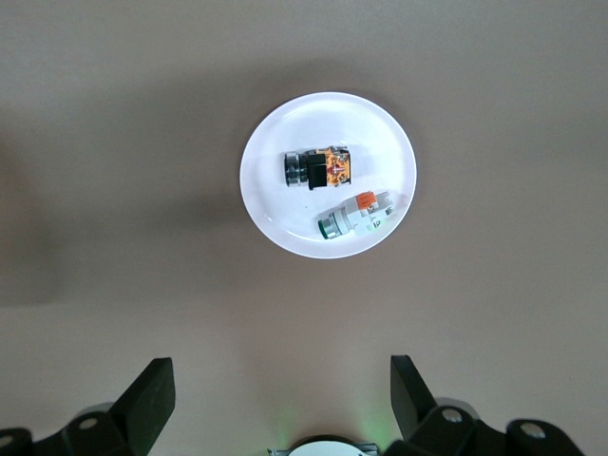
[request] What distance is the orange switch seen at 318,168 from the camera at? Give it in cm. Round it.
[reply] 37 centimetres, roughly.
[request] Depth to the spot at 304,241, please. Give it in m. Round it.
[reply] I'd say 0.43 metres.
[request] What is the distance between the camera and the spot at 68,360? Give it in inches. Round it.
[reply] I'd say 21 inches.
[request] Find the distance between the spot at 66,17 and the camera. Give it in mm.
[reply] Maybe 333 millimetres.
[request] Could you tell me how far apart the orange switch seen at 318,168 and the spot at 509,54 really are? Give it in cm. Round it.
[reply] Close to 21 centimetres.
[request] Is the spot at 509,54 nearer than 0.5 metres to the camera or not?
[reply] Yes.
